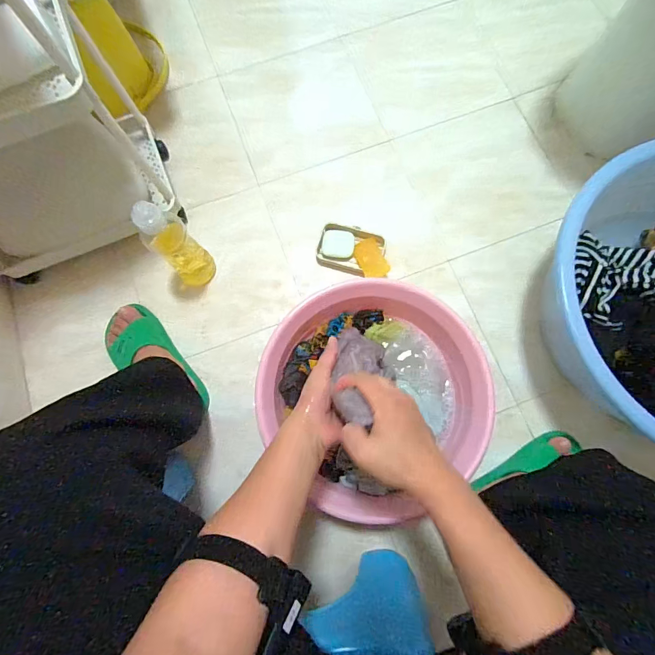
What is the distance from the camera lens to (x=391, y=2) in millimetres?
903

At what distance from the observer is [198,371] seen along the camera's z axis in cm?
72.6

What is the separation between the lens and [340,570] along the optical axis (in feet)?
2.180

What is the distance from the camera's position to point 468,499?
13.53 inches

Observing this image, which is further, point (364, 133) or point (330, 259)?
point (364, 133)

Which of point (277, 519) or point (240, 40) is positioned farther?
point (240, 40)

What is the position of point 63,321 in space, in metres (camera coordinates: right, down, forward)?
(-0.551, -0.012, 0.811)

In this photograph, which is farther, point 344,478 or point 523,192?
point 523,192

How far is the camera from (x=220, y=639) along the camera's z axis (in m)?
0.291

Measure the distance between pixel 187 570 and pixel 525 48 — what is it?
3.683 ft

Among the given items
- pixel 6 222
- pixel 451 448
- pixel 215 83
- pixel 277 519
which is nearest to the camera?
pixel 277 519

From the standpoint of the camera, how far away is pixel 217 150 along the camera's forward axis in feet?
2.711

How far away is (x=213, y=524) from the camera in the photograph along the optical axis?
34.7 cm

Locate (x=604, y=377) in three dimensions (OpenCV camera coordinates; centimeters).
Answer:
(37.0, 6.6, 51.2)

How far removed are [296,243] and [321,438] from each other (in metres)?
0.459

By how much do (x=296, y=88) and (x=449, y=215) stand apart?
45.3 centimetres

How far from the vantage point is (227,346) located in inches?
29.17

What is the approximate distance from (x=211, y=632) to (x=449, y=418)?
46.5 centimetres

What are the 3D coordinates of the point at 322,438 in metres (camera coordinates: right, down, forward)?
(-0.005, 0.123, 0.431)

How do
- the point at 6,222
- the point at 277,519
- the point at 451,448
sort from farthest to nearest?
the point at 6,222 > the point at 451,448 > the point at 277,519

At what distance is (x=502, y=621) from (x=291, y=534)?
7.16 inches

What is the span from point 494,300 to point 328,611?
0.583 metres

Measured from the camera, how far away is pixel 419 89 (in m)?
0.867
